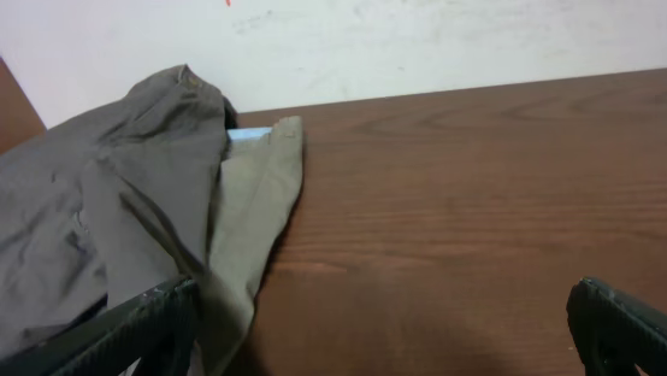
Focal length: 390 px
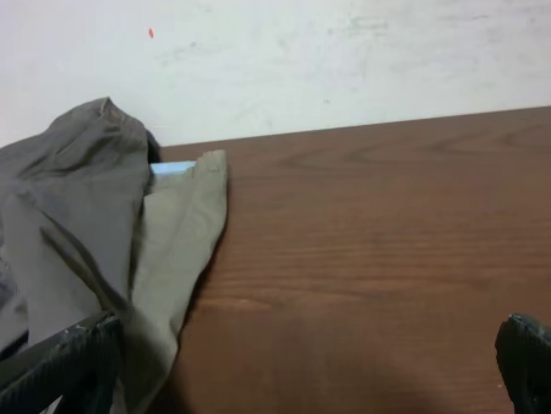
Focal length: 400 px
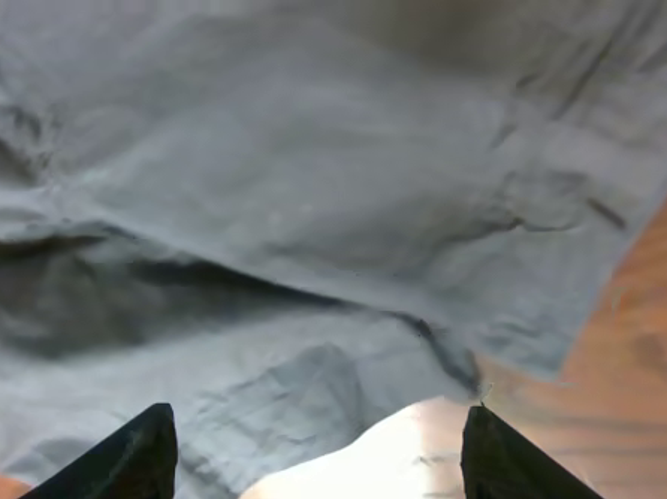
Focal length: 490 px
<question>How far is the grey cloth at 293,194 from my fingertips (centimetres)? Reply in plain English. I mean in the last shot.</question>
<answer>Distance from the fingertips to the grey cloth at 293,194: 18.0 cm.</answer>
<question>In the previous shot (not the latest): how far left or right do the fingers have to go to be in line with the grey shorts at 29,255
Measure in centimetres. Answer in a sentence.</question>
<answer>The sideways correction needed to align the end effector with the grey shorts at 29,255 is 16.8 cm to the left.</answer>
